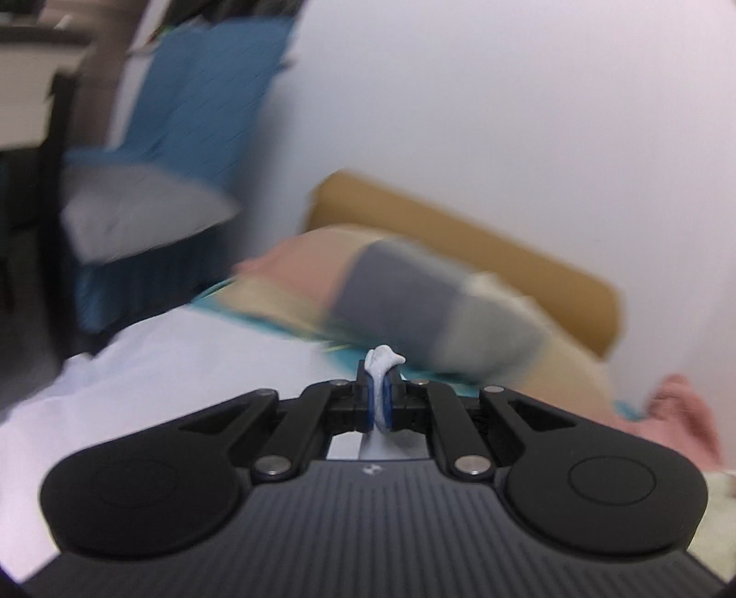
### So how far away from us is pixel [551, 62] in this picture? Tell me briefly.
The camera is separated from pixel [551, 62] by 652 millimeters.

### So how far away from us is pixel [533, 197] in this picture? Tell me briefly.
The camera is separated from pixel [533, 197] by 768 millimeters.

### So how far away from us is pixel [530, 156] in this picture? Tell me briefly.
The camera is separated from pixel [530, 156] by 743 millimeters.

### So how far away from us is pixel [271, 378] in this picture? Tell me briefly.
The camera is separated from pixel [271, 378] by 342 millimeters.

### So how far away from us is pixel [89, 374] in this picture? Tell me briefly.
The camera is separated from pixel [89, 374] by 245 millimeters.

